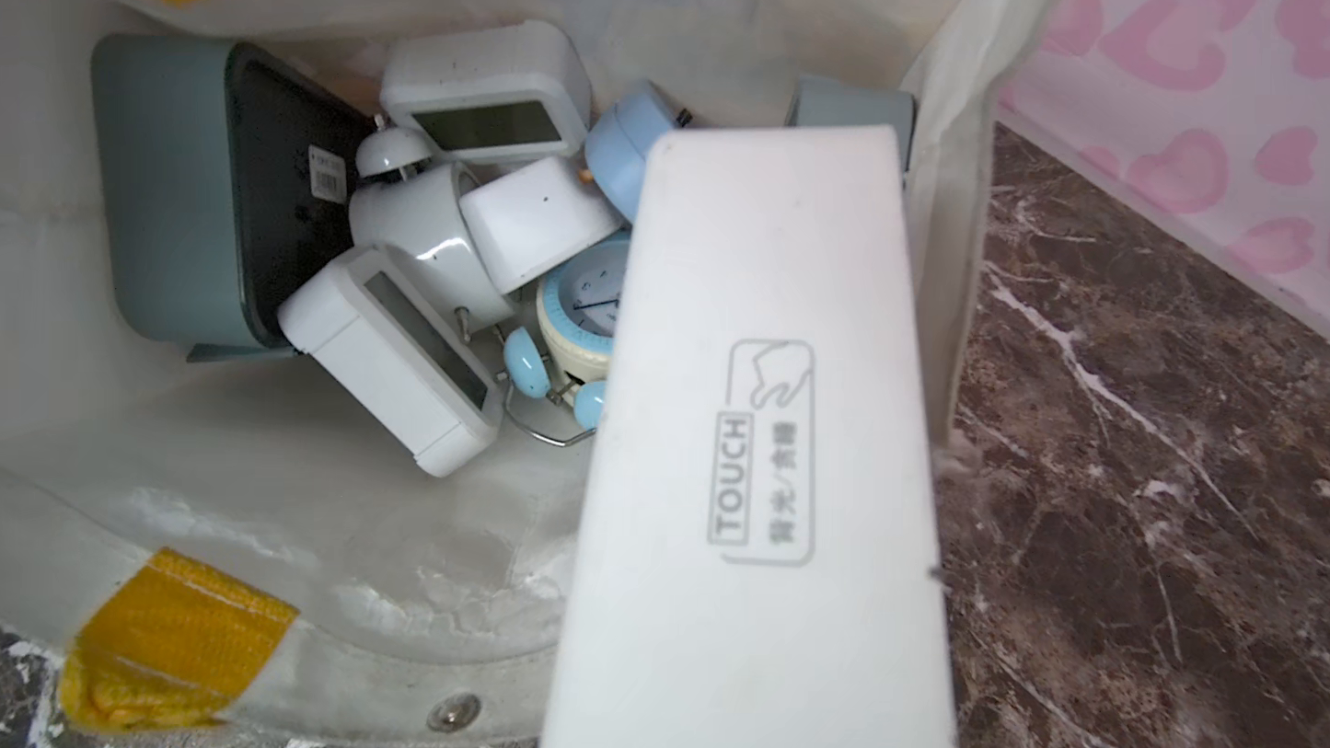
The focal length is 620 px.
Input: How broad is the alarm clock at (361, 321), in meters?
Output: Looks like 0.047 m.
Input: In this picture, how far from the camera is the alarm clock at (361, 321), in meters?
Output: That's 0.230 m.
